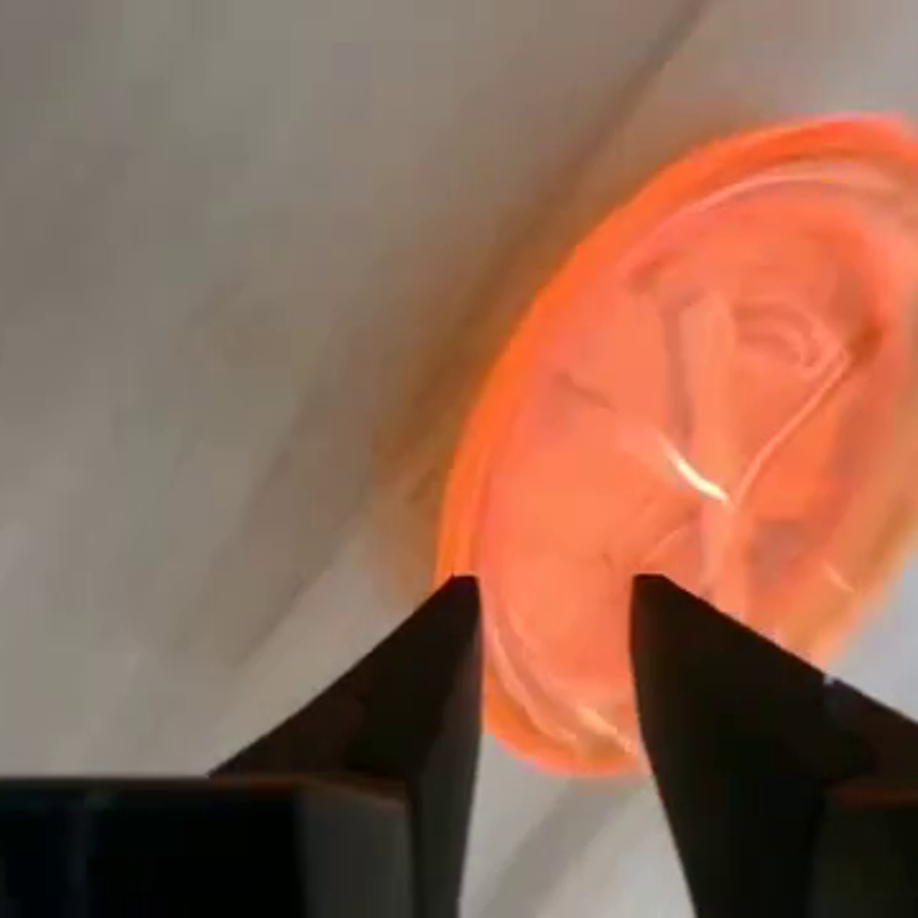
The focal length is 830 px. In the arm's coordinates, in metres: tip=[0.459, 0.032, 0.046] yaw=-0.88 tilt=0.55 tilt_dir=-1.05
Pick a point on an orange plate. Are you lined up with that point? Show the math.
Orange plate: at (712, 437)
Going straight down, the gripper lands at: (397, 458)
Gap right in the image: about 0.076 m
Gap up in the image: about -0.011 m (measured in the arm's xy plane; from this camera angle, the point appears above the landing spot)
Image right, in the arm's axes = (cos(yaw), sin(yaw)) = (cos(-0.88), sin(-0.88)) = (0.637, -0.771)
Image up, in the arm's axes = (-sin(yaw), cos(yaw)) = (0.771, 0.637)
Move = gap right * image right + gap up * image up = 0.076 * (0.637, -0.771) + (-0.011) * (0.771, 0.637) = (0.040, -0.066) m
Target = tip + move = (0.459, 0.032) + (0.040, -0.066) = (0.499, -0.034) m
Distance to move = sqrt(0.040^2 + (-0.066)^2) = 0.077 m
Lined up (within 0.02 m)? 0.077 >= 0.02, so no
